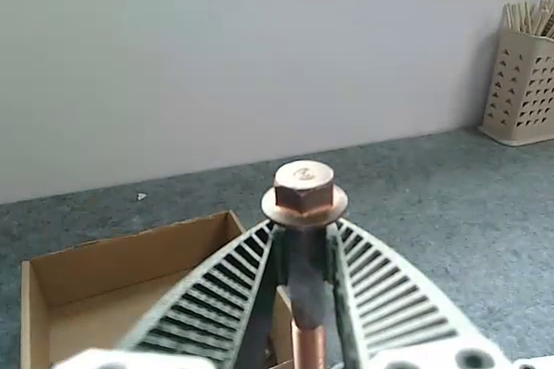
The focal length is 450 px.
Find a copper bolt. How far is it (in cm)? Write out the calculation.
Position in the image: (309, 341)
Opposite edges: (293, 355), (324, 355)
Apparent span = 324 - 293 = 31 px
Actual span ≈ 1.0 cm
Depth = focal length · actual span / apparent span = 450 · 1.0 / 31 = 14.5 cm
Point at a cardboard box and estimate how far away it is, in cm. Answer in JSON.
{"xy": [87, 291], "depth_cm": 34.6}
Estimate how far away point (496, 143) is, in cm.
65.9
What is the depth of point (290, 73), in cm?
52.4
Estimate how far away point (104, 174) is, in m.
0.480
